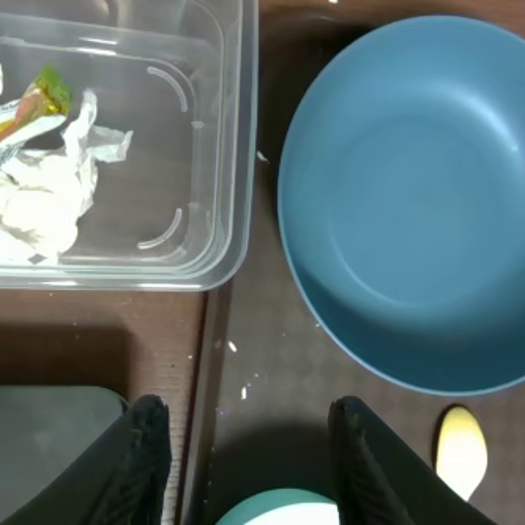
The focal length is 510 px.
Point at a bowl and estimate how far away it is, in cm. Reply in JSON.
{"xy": [451, 223], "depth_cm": 32.2}
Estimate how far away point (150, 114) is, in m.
0.287
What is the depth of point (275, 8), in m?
0.309
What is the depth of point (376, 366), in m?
0.259
